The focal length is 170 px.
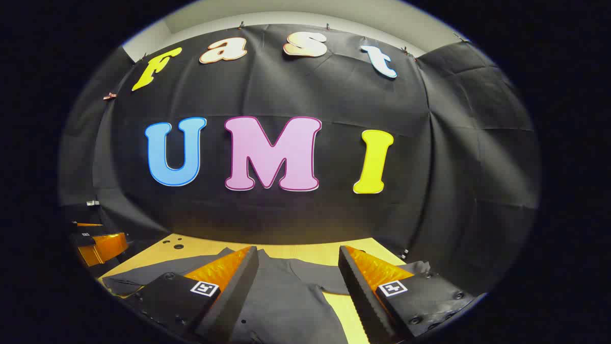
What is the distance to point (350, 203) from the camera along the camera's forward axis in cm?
69.0

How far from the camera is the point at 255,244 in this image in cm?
66.7

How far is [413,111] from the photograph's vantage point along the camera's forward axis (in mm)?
656

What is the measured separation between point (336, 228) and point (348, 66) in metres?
0.847

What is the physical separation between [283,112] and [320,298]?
69.4cm

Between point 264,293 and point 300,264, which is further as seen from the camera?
point 300,264

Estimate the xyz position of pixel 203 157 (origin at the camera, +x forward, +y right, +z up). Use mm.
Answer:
(541, -391, 68)

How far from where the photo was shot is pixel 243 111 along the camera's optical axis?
21.26 inches

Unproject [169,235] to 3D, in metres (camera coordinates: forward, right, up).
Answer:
(0.570, -0.707, -0.367)

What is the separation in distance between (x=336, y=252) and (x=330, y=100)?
71.1 cm

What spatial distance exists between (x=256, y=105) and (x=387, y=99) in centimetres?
57.8

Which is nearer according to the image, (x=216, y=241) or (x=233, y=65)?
(x=233, y=65)

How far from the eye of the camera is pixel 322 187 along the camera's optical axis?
0.648 m

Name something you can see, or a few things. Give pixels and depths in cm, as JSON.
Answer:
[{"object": "shirt", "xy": [287, 296], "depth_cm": 31.2}]

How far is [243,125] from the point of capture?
54.2 centimetres

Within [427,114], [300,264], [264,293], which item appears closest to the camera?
[264,293]

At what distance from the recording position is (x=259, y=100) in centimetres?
54.2

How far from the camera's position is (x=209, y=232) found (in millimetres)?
621
